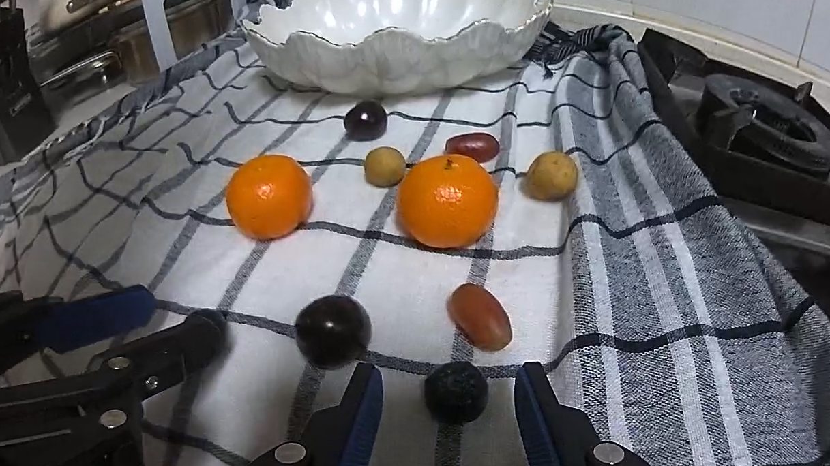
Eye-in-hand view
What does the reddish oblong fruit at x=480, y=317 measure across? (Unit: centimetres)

1.9 centimetres.

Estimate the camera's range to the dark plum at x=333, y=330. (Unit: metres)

0.141 metres.

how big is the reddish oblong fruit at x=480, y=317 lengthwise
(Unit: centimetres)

3.0 centimetres.

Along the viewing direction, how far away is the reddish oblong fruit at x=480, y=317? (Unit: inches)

6.1 inches.

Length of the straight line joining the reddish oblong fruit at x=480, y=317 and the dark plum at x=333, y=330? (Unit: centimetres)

5.4 centimetres.

